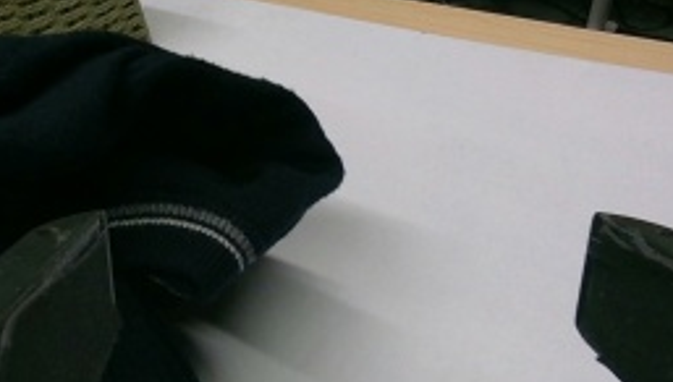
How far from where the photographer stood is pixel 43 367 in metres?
0.07

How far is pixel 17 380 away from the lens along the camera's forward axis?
0.06 metres

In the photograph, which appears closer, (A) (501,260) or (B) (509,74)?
(A) (501,260)

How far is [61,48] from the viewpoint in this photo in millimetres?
183

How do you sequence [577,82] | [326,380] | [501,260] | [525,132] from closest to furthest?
[326,380] < [501,260] < [525,132] < [577,82]

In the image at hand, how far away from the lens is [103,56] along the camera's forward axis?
0.19 metres

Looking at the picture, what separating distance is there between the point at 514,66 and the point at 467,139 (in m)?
0.10

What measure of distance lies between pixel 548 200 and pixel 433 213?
0.205 feet

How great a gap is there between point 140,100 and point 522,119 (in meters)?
0.26

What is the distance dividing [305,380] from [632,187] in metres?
0.21

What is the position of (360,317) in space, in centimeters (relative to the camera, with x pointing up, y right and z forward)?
(-5.9, 1.0, 26.3)

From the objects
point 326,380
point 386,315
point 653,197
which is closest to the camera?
point 326,380

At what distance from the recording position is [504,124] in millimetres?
369

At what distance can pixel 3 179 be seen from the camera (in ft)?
0.56

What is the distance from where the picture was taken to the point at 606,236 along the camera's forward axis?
3.54 inches

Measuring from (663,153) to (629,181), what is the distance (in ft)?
0.12

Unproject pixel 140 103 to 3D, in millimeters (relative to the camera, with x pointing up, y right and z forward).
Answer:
(29, -66, 187)

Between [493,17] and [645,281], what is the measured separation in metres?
0.48

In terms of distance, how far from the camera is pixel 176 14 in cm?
53.7

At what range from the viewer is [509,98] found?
0.39 m

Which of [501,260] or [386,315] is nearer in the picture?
[386,315]

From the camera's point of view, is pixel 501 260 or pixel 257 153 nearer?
pixel 257 153

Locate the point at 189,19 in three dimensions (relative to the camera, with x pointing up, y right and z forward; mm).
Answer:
(160, -137, 524)
